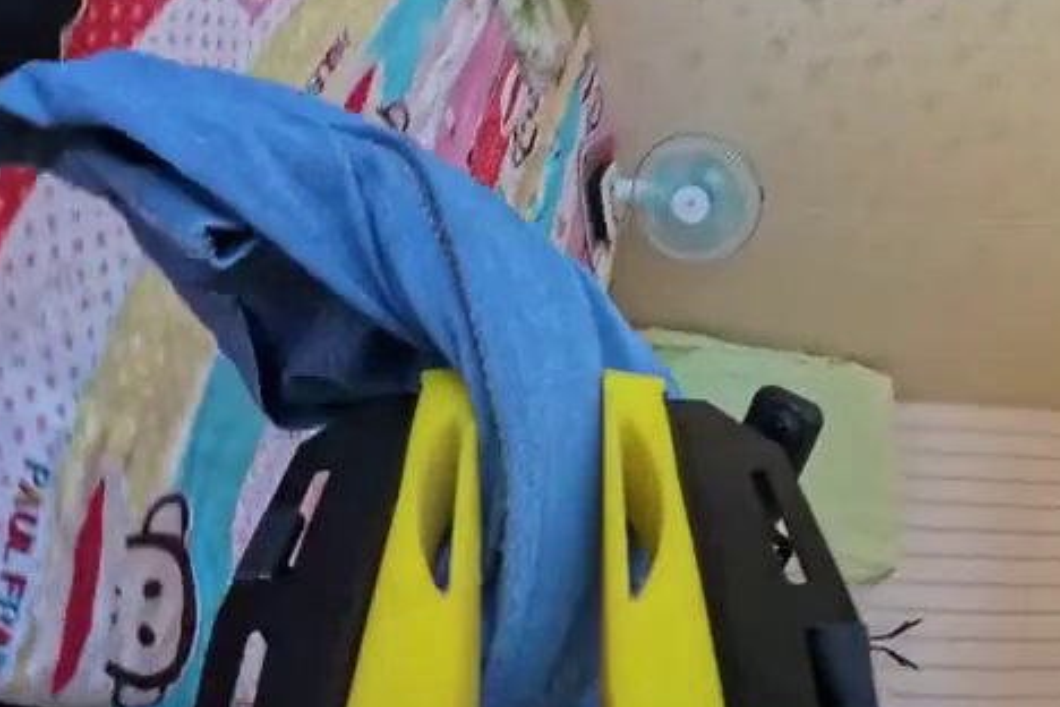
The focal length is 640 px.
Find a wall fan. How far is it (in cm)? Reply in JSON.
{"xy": [691, 196], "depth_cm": 157.7}
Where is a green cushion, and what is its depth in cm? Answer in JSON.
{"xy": [859, 458], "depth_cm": 232.8}
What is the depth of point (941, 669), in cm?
214.0
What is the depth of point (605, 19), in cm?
142.1
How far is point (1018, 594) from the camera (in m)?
2.19
